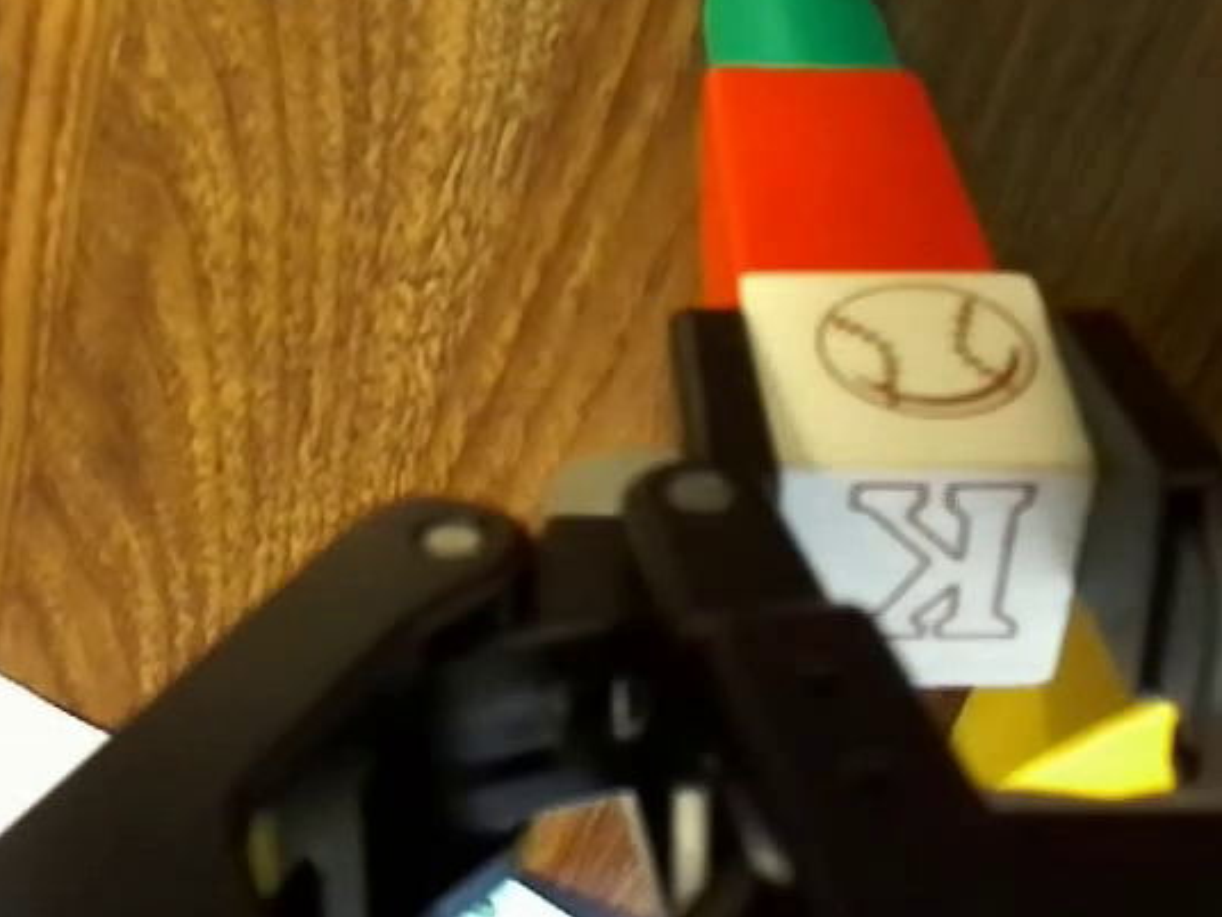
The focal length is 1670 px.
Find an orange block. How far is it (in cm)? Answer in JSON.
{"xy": [824, 153], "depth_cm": 20.5}
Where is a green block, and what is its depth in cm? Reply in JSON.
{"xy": [785, 10], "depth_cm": 25.2}
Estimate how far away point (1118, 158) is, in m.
0.30
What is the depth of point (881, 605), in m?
0.15
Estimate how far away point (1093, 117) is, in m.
0.30
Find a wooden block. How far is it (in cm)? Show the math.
Pixel: (906, 359)
Edges: (758, 371), (1061, 371)
Span in pixels = 1061 - 758 = 303 px
Real span ~ 2.8 cm
Distance from the camera = focal length * real span / span in pixels = 1670 * 2.8 / 303 = 15.4 cm
